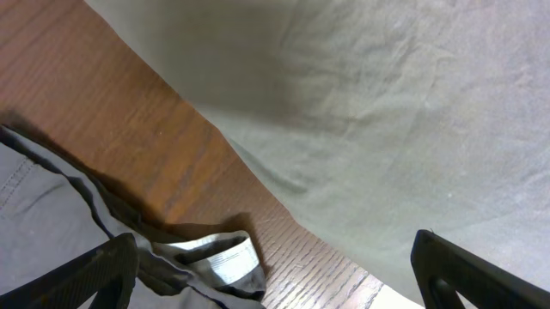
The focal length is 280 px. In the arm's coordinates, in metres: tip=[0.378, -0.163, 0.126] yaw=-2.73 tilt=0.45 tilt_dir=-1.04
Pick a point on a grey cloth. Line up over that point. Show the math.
Grey cloth: pixel (58, 222)
Going straight down, the gripper lands at: (281, 204)
Gap right in the picture ≈ -0.198 m
Gap up in the picture ≈ -0.025 m
Picture right, in the arm's axes = (cos(yaw), sin(yaw)) = (cos(-2.73), sin(-2.73)) = (-0.916, -0.400)
Picture up, in the arm's axes = (-sin(yaw), cos(yaw)) = (0.400, -0.916)
Move = gap right × picture right + gap up × picture up = -0.198 × (-0.916, -0.400) + (-0.025) × (0.400, -0.916) = (0.171, 0.102) m
Goal = tip + move = (0.378, -0.163) + (0.171, 0.102) = (0.549, -0.061) m
Distance to move = √(0.171² + 0.102²) = 0.199 m
Already lined up (within 0.02 m)? 0.199 ≥ 0.02, so no
